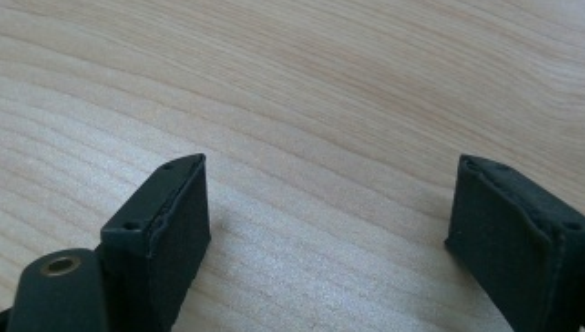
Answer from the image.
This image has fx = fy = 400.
**Question:** Report the depth value at point 502,39.
A. 14 cm
B. 24 cm
**Answer:** A.

**Question:** Guess how far point 379,20 is from the lens.
A. 5 cm
B. 15 cm
C. 7 cm
D. 10 cm
**Answer:** B.

**Question:** Guess how far point 347,39 is from the lens.
A. 27 cm
B. 14 cm
C. 7 cm
**Answer:** B.

**Question:** Let me check the distance from point 502,39 to point 379,20.
A. 2 cm
B. 4 cm
**Answer:** B.

**Question:** Estimate the distance between the camera and point 123,272.
A. 6 cm
B. 24 cm
C. 12 cm
**Answer:** A.

**Question:** Depth to point 564,59, please.
A. 60 cm
B. 7 cm
C. 29 cm
D. 14 cm
**Answer:** D.

